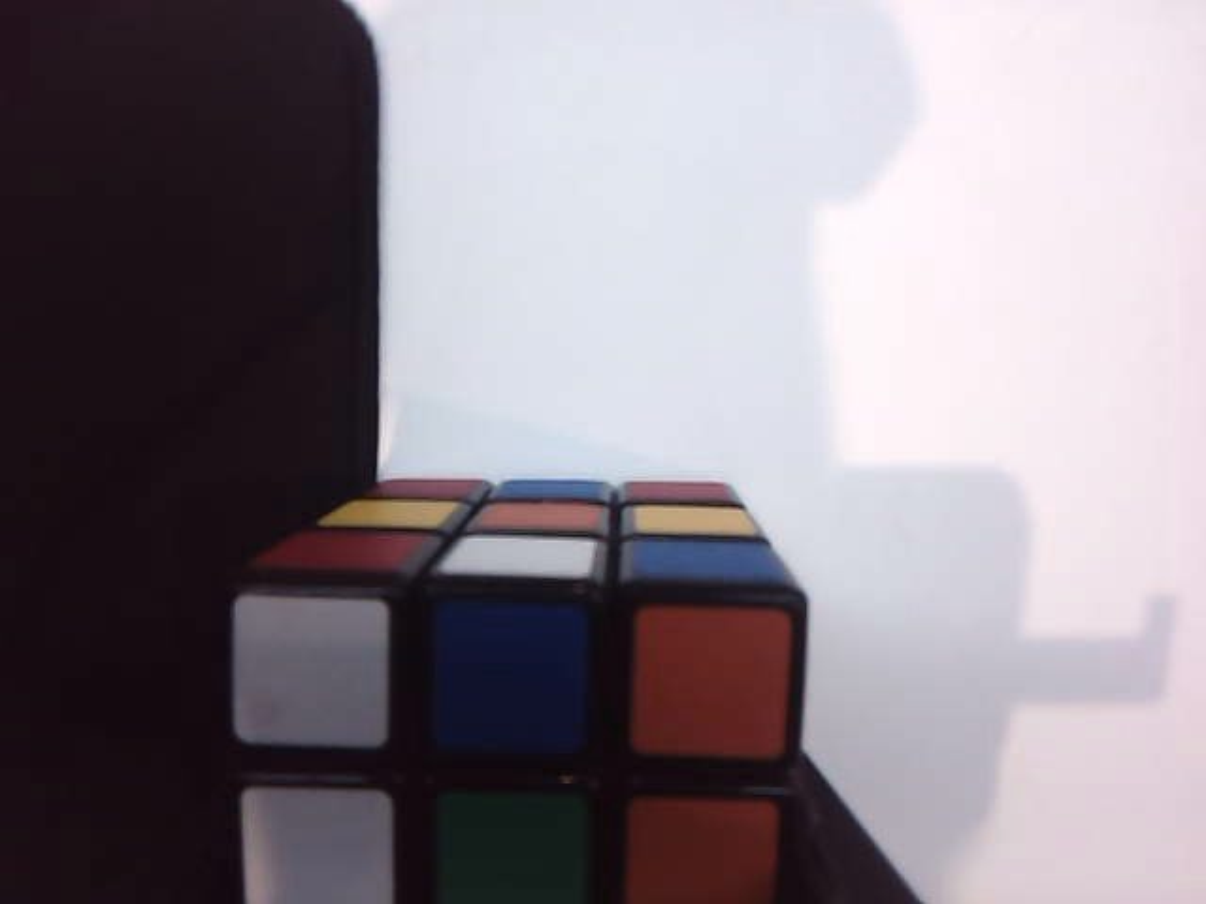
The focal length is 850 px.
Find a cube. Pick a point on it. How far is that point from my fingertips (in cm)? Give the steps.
Where the fingertips would meet: at (533, 782), depth ≈ 9.6 cm
Cube: at (713, 607), depth ≈ 8.2 cm
Forward = object depth - fingertip depth = 8.2 - 9.6 = -1.4 cm
Right of the fingertips ≈ 1.8 cm
Down from the fingertips ≈ -2.2 cm
Distance = √(forward² + right² + down²) = √((-1.4)² + 1.8² + (-2.2)²) = 3.2 cm
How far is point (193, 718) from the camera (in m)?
0.140
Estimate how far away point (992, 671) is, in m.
0.147
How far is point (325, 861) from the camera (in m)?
0.084
